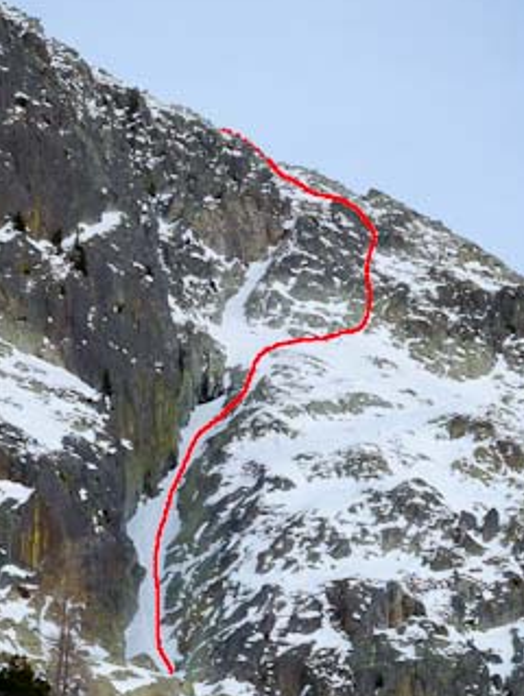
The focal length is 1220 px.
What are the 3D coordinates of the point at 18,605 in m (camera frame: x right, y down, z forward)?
(-13.39, 14.16, 66.14)

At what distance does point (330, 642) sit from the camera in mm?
77807

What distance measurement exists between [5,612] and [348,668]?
2307 centimetres

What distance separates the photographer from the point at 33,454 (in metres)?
74.7

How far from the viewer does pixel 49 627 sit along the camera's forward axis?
219ft

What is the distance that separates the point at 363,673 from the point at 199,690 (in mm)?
10455

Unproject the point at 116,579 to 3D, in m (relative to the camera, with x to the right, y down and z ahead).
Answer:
(-9.46, 15.08, 78.59)

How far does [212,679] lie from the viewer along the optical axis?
76.3 metres

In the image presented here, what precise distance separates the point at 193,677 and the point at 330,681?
9.04m

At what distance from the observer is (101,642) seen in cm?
7155

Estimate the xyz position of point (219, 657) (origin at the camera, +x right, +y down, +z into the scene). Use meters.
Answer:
(-2.77, 20.17, 78.19)

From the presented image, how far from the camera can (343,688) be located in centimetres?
7463

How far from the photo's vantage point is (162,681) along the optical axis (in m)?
66.2

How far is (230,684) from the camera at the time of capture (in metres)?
73.9

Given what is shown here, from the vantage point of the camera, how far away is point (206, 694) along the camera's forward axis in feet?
236
